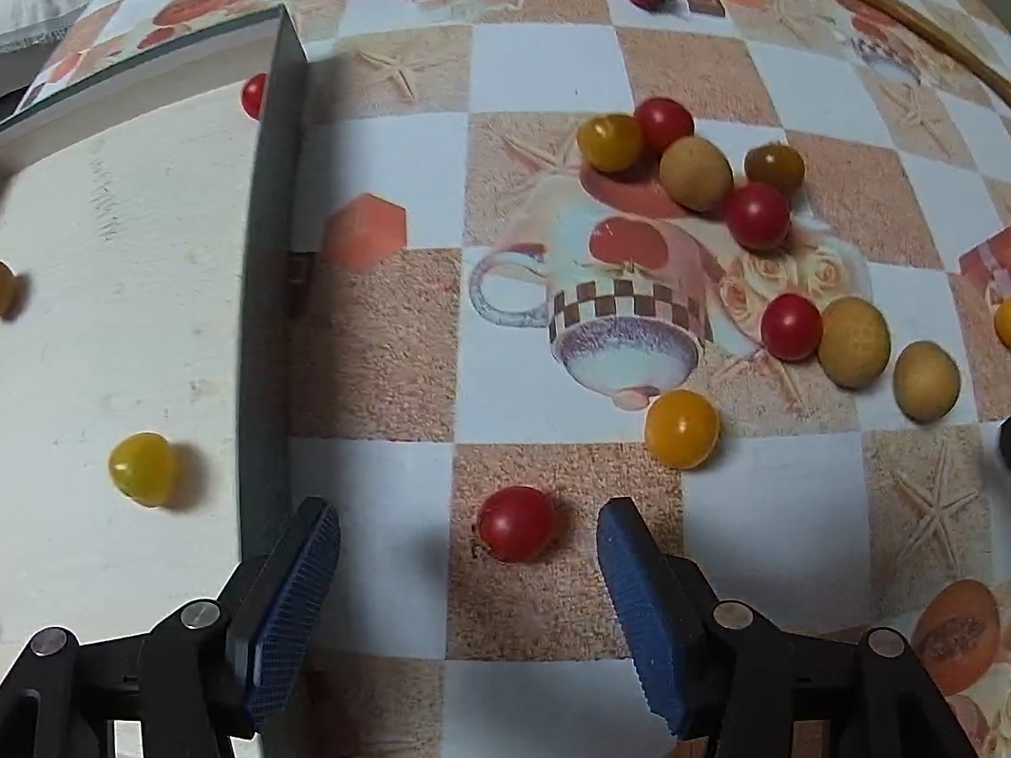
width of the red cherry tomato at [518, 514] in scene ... 2.0 cm
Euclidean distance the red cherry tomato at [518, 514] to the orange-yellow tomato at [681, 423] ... 4.8 cm
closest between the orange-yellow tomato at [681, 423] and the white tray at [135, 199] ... the orange-yellow tomato
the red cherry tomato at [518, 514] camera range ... 13.0 cm
